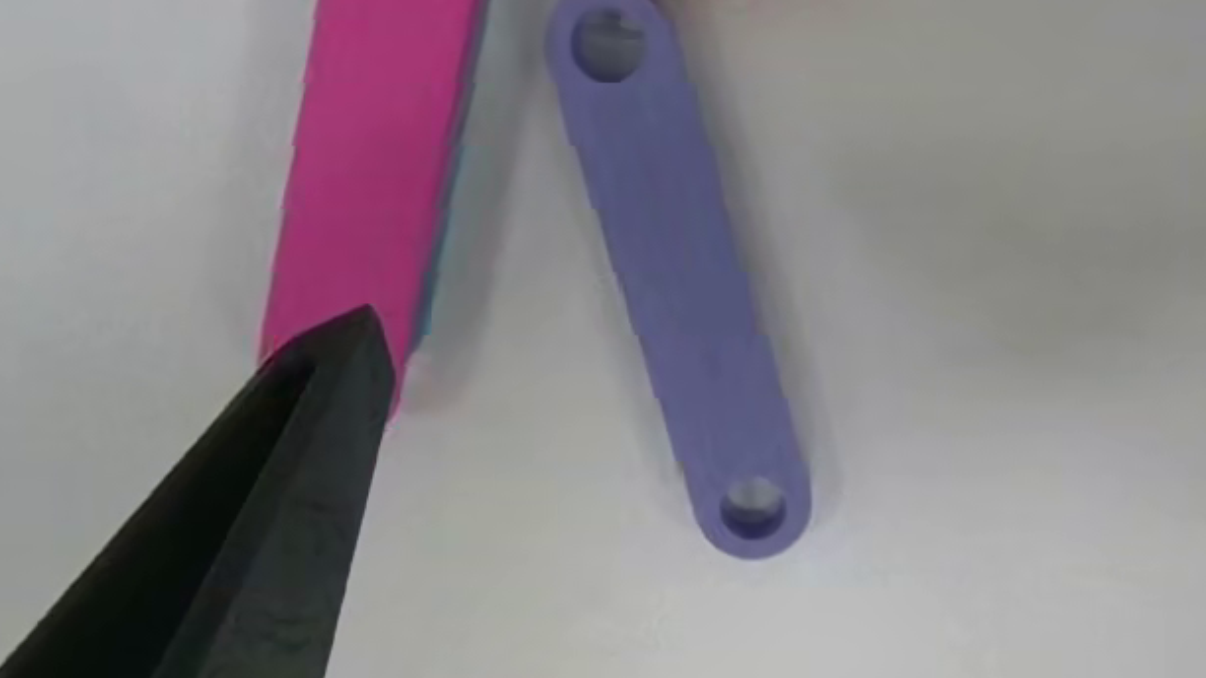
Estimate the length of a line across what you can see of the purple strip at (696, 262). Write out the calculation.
Actual size ≈ 1.9 cm
Edges: (619, 288), (741, 248)
Apparent size = √((741 − 619)² + (288 − 248)²) = 128 px
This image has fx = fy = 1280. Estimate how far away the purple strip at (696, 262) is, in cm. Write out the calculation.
Distance = focal length × actual size ÷ apparent size = 1280 × 1.9 ÷ 128 = 19.0 cm
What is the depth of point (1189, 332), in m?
0.196
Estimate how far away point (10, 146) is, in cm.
18.2
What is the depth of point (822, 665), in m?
0.210
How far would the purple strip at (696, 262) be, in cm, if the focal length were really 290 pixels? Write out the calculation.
Distance = focal length × actual size ÷ apparent size = 290 × 1.9 ÷ 128 = 4.3 cm
